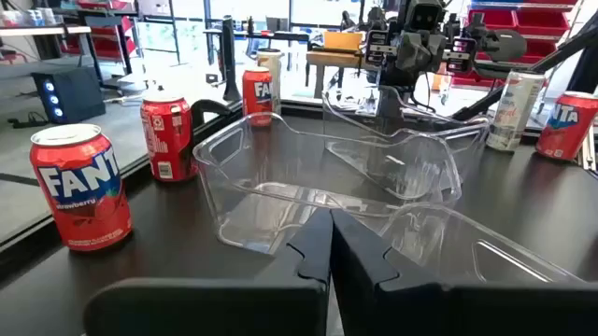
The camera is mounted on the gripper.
L/R offset to the red can at (x=71, y=154) from the tips (cm)? Roughly is fine. Don't use digits. Answer: Left by twenty-two centimetres
How far is the red can at (x=71, y=154) in front of your fingers, counting only the gripper's forward direction (cm)? Roughly is fine. Don't use digits. Answer: Sixteen centimetres
